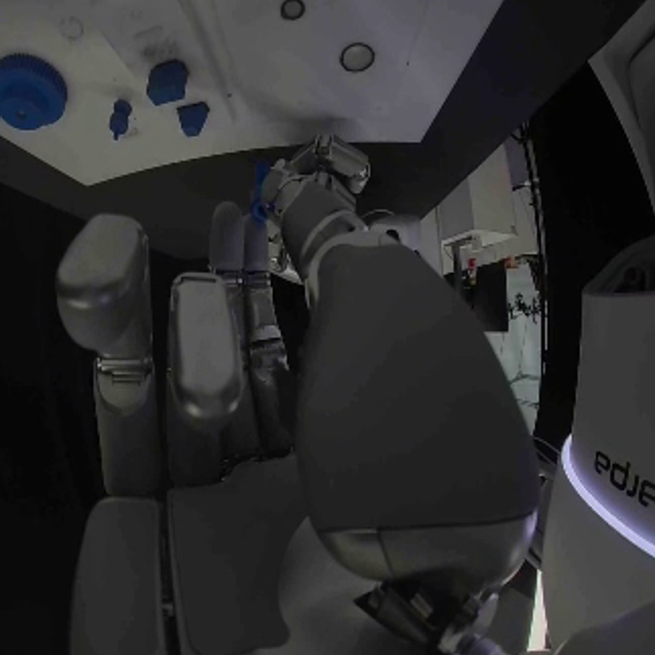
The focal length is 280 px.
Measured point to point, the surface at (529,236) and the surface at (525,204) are 24 cm apart.
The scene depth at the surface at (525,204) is 203 cm.
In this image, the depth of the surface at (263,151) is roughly 25 cm.
